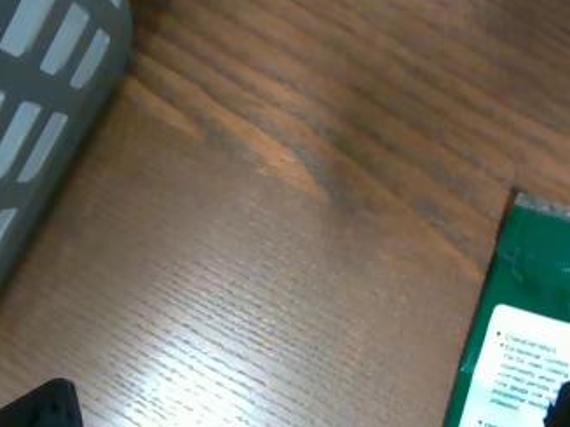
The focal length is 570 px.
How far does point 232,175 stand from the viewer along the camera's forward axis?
237 millimetres

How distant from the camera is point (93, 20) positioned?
0.18 m

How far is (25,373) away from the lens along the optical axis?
9.56 inches

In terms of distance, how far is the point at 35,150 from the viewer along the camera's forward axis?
0.604 feet

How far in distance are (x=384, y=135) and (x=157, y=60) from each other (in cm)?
10.0

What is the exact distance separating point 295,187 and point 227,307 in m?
0.06

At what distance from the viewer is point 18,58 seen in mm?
148

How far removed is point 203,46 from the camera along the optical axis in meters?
0.24

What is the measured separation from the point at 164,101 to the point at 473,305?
0.15 metres

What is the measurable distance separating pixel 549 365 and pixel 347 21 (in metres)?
0.16

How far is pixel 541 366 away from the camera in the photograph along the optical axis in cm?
21.4

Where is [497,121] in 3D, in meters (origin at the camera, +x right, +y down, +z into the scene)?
(0.087, -0.038, 0.228)

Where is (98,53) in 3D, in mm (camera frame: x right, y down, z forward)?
(-62, -54, 192)

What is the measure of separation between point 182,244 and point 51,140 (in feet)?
0.23

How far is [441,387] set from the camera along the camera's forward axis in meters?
0.23

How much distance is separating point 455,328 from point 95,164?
0.17m

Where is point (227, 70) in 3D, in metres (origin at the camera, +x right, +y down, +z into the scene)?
(-0.024, -0.060, 0.238)

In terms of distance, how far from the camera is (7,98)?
152 millimetres
